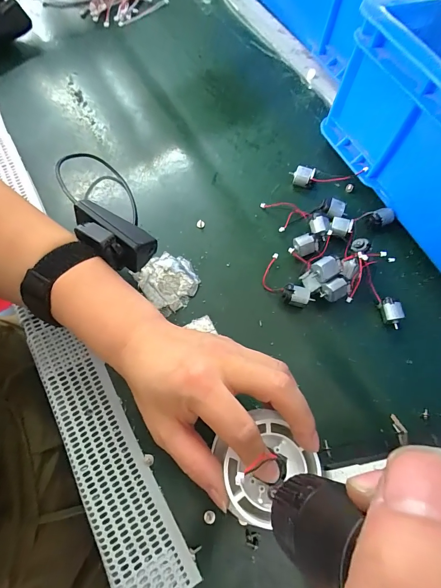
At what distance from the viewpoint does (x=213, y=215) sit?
1.176 ft

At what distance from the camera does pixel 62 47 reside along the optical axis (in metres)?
0.472

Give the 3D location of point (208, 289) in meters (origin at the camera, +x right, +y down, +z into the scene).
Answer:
(-0.011, -0.005, 0.320)

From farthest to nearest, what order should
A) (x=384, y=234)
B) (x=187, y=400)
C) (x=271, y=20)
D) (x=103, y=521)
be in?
(x=271, y=20)
(x=384, y=234)
(x=103, y=521)
(x=187, y=400)

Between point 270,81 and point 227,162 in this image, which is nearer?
point 227,162

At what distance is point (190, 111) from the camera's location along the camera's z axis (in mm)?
426

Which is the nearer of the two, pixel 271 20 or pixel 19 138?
pixel 19 138

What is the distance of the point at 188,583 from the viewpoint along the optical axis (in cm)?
22.5

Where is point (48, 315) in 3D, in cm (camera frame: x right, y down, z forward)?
(-13.0, 1.7, 24.7)

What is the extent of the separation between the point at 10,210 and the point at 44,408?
0.168 meters

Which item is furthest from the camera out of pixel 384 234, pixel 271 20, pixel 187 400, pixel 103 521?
pixel 271 20

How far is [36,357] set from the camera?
0.926 feet

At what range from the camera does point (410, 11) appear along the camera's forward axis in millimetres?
287

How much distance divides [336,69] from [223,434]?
0.455 meters

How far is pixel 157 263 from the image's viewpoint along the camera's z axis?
1.064ft

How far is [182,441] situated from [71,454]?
0.120 m

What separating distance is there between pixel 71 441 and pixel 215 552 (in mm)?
135

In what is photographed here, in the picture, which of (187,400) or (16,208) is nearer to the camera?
(187,400)

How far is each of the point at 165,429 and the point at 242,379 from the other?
0.184 ft

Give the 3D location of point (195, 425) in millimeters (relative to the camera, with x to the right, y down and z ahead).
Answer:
(-16, 81, 202)

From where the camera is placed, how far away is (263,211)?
349 mm

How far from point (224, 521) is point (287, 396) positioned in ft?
0.440

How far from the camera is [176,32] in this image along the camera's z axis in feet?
1.624
